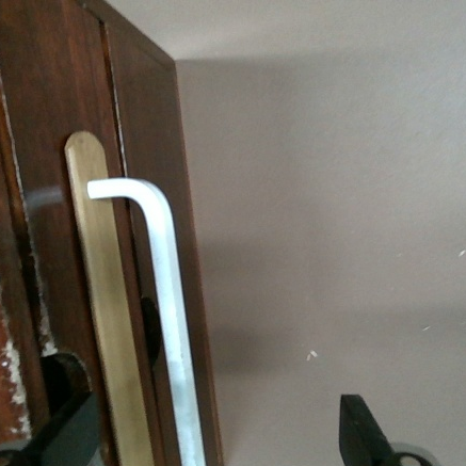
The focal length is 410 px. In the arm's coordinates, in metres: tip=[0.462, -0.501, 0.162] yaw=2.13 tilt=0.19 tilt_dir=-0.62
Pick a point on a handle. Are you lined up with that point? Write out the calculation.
Handle: pixel (178, 354)
Going straight down, the gripper lands at: (268, 303)
Gap right in the picture ≈ -0.020 m
Gap up in the picture ≈ 0.019 m (measured in the arm's xy plane; from this camera angle, the point appears below the landing spot)
Picture right, in the arm's axes = (cos(yaw), sin(yaw)) = (cos(2.13), sin(2.13)) = (-0.531, 0.848)
Picture up, in the arm's axes = (-sin(yaw), cos(yaw)) = (-0.848, -0.531)
Move = gap right · picture right + gap up · picture up = -0.020 · (-0.531, 0.848) + 0.019 · (-0.848, -0.531) = (-0.005, -0.027) m
Target = tip + move = (0.462, -0.501) + (-0.005, -0.027) = (0.457, -0.528) m
Length of the move = √((-0.005)² + (-0.027)²) = 0.027 m
Lined up (within 0.02 m)? 0.027 ≥ 0.02, so no
